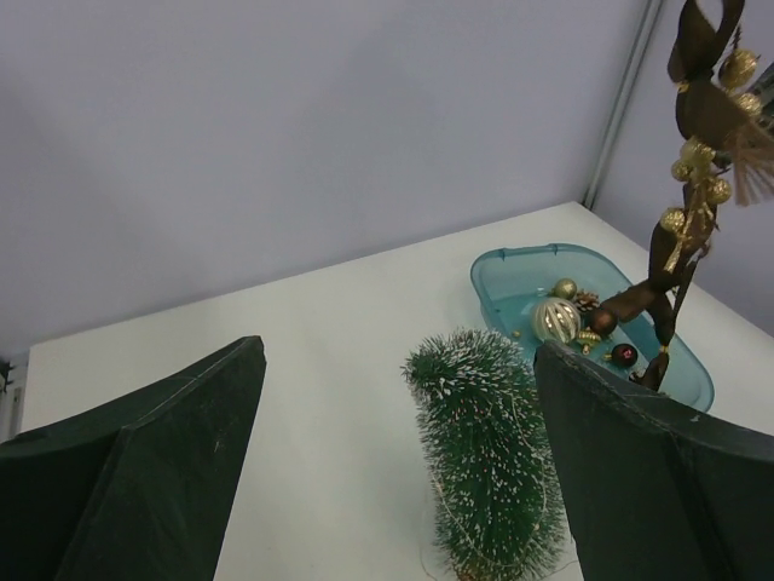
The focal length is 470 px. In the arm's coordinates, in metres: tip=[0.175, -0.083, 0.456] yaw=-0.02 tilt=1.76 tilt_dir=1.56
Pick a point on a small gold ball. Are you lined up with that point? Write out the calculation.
Small gold ball: pixel (738, 69)
Spot straight below the gripper: below the image
Gap right in the image ≈ 0.136 m
Gap up in the image ≈ 0.101 m
Image right, in the arm's axes = (cos(yaw), sin(yaw)) = (cos(-0.02), sin(-0.02)) = (1.000, -0.020)
Image up, in the arm's axes = (-sin(yaw), cos(yaw)) = (0.020, 1.000)
Move = gap right · image right + gap up · image up = 0.136 · (1.000, -0.020) + 0.101 · (0.020, 1.000) = (0.138, 0.098) m
Goal = tip + move = (0.175, -0.083) + (0.138, 0.098) = (0.313, 0.015) m
Length of the move = √(0.138² + 0.098²) = 0.169 m
Lined up (within 0.02 m)? 0.169 ≥ 0.02, so no
